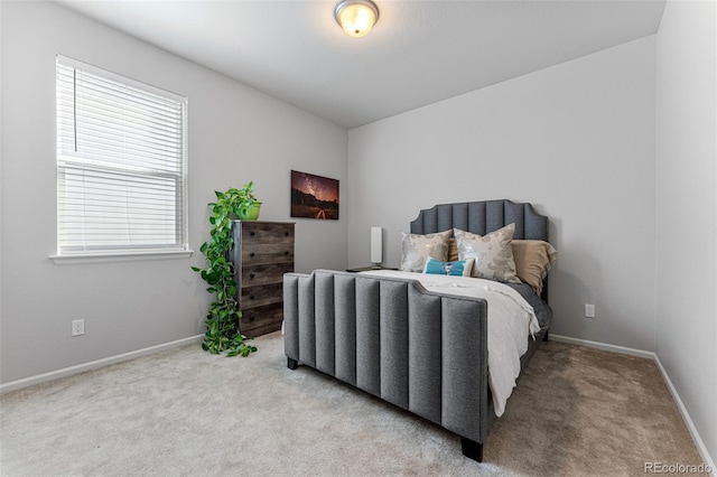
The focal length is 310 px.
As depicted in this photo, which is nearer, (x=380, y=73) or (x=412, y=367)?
(x=412, y=367)

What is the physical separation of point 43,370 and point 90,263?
0.76 meters

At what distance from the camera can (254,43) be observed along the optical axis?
2.59 m

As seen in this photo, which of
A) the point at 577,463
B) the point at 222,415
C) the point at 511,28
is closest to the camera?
the point at 577,463

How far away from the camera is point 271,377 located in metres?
2.18

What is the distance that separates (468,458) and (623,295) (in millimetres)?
2237

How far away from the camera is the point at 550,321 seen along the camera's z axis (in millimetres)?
2818

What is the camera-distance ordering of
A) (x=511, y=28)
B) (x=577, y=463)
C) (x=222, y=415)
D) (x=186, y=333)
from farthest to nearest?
(x=186, y=333), (x=511, y=28), (x=222, y=415), (x=577, y=463)

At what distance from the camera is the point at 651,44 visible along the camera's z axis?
2.50 meters

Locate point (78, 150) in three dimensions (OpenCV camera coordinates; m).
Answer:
(-2.07, -0.65, 2.28)

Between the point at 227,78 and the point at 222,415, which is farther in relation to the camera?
the point at 227,78

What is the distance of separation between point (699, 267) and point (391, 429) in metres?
1.72

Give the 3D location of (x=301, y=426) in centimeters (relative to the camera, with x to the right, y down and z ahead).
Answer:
(-30, 98, 162)

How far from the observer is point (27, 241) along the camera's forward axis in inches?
81.4

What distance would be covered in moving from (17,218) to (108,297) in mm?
758

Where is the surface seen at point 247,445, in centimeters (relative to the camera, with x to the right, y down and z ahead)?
(-53, 99, 147)

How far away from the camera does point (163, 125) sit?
2758 mm

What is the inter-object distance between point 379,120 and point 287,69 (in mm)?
1629

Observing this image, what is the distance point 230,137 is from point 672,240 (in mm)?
3750

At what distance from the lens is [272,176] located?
3.67m

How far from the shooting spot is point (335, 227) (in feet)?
14.9

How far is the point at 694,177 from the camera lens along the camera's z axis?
1608 millimetres

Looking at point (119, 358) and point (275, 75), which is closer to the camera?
point (119, 358)
